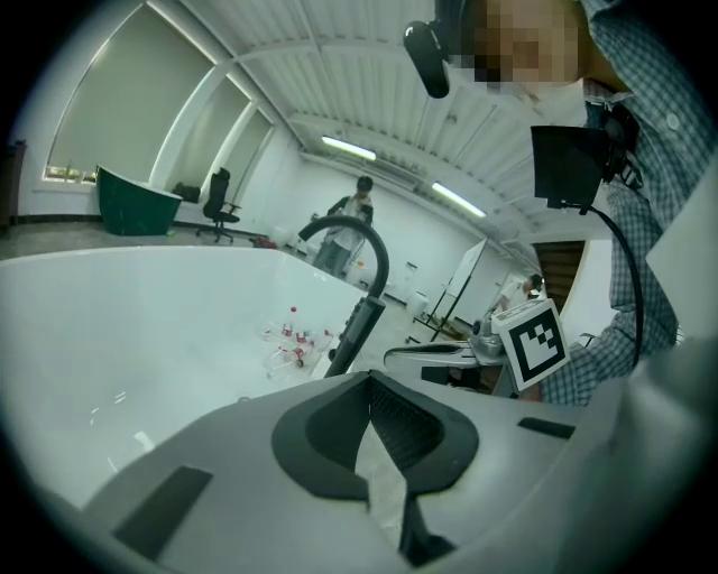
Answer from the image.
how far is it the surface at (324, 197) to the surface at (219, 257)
4.2 metres.
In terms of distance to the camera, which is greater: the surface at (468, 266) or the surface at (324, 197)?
The surface at (324, 197).
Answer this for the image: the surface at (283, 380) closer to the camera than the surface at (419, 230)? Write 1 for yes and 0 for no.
1
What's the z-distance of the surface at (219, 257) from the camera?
0.6 metres.
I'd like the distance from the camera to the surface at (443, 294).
3.2 metres.
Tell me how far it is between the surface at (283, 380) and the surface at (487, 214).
4.2 metres.
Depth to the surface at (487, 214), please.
3.0 metres.
